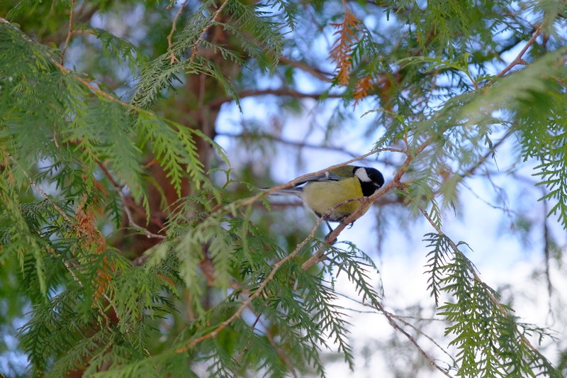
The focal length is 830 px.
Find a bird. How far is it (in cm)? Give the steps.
Location: (334, 191)
Edges: (262, 189), (383, 182)
Span in the image = √((383 - 262)² + (189 - 182)²) = 121 px
Actual span ≈ 12.3 cm
Depth = focal length × actual span / span in the image = 830 × 12.3 / 121 = 84.4 cm
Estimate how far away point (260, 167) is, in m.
0.993
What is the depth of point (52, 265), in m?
0.544
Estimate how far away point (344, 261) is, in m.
0.573
